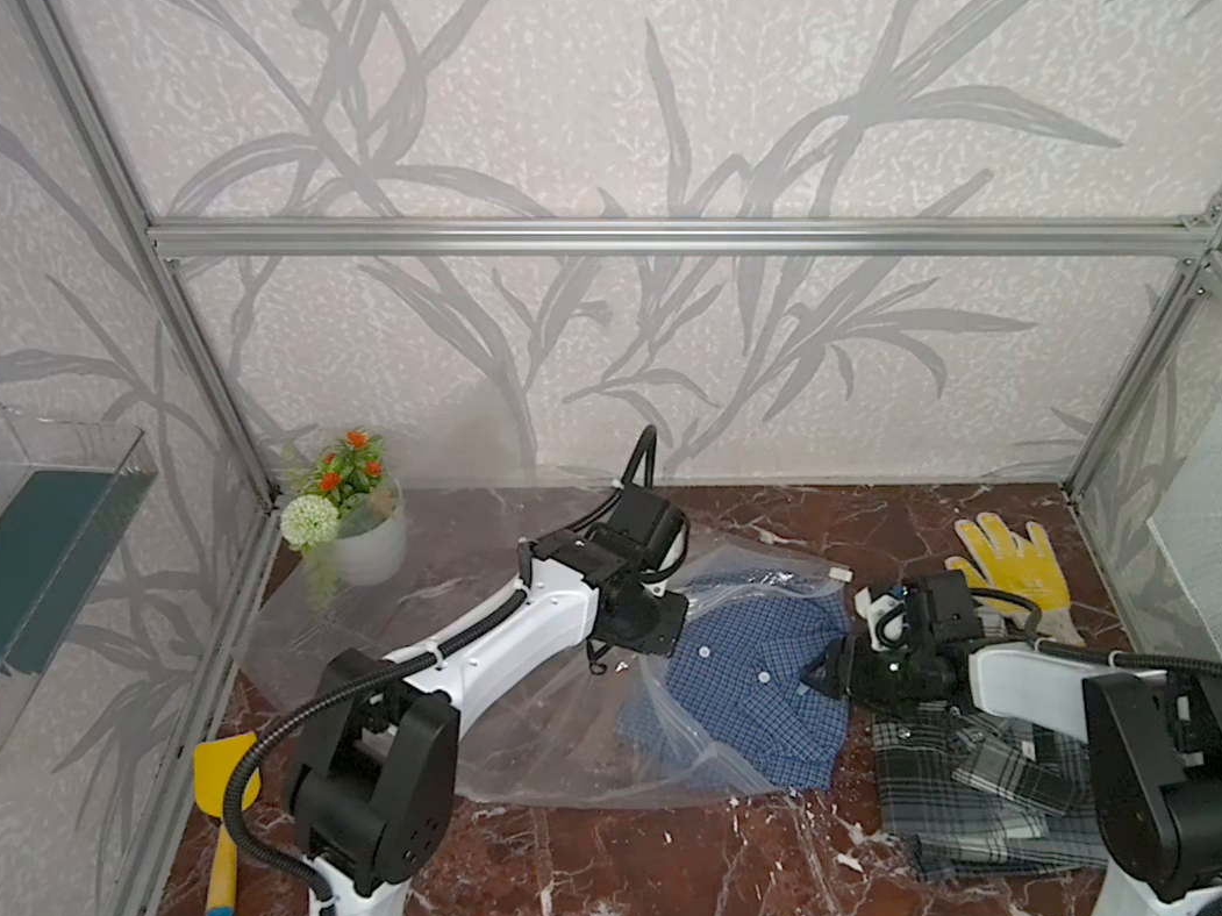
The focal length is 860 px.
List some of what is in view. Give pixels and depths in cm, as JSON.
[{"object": "potted artificial flower plant", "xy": [350, 526], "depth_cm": 100.7}]
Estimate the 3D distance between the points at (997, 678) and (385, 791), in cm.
48.7
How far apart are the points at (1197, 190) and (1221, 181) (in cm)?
2.3
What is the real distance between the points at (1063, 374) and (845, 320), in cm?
31.6
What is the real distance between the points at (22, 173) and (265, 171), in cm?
22.0
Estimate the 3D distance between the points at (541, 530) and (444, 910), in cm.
50.9
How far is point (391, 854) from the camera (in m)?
0.516
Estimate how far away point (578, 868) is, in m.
0.881
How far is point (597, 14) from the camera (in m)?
0.808
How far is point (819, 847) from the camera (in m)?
0.894
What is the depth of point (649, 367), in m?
1.128
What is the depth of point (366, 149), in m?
0.905
